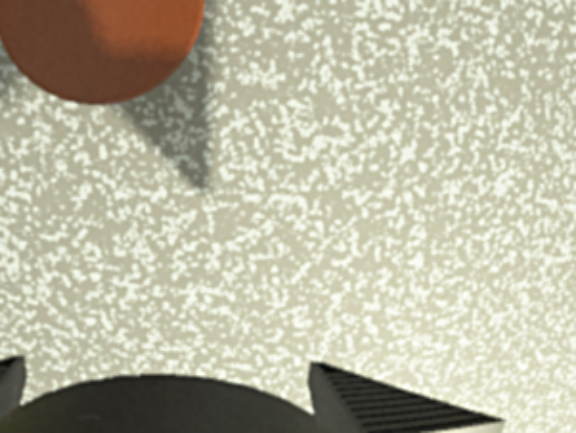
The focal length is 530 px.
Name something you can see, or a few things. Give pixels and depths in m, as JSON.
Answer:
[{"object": "cylinder", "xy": [98, 0], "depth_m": 0.118}]

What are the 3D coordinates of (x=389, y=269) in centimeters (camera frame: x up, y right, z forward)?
(-1.9, 3.7, 19.1)

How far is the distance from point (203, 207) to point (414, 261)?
8.0 cm

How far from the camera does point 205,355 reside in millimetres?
190

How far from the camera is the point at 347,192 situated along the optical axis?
0.177m

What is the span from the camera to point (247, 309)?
186mm

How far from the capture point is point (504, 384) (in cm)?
22.7

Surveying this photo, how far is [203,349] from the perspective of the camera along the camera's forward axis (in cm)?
18.9

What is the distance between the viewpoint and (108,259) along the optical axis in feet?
0.555

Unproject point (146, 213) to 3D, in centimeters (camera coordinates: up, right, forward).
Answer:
(0.1, -4.6, 16.6)

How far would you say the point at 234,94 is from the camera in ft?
0.519

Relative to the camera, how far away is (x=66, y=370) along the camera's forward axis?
18.2cm
